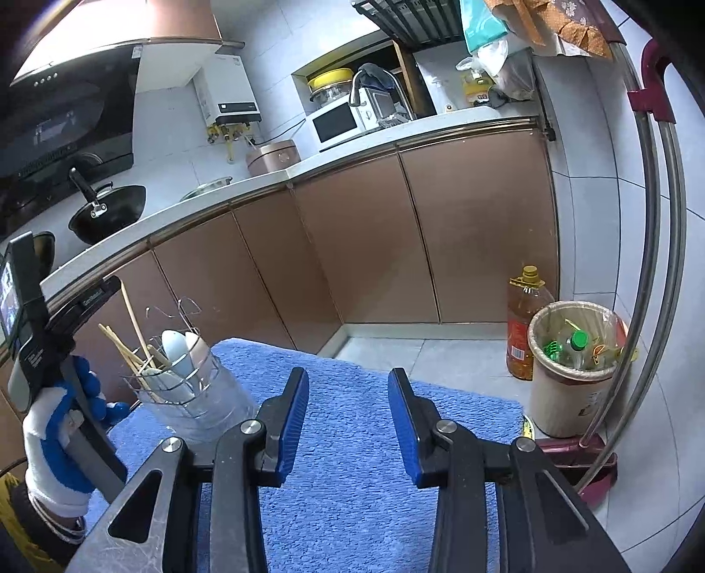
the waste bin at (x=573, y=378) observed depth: 0.370m
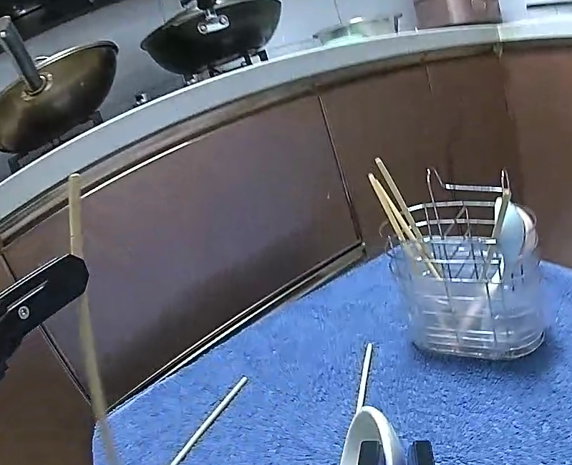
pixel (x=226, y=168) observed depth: 0.695m
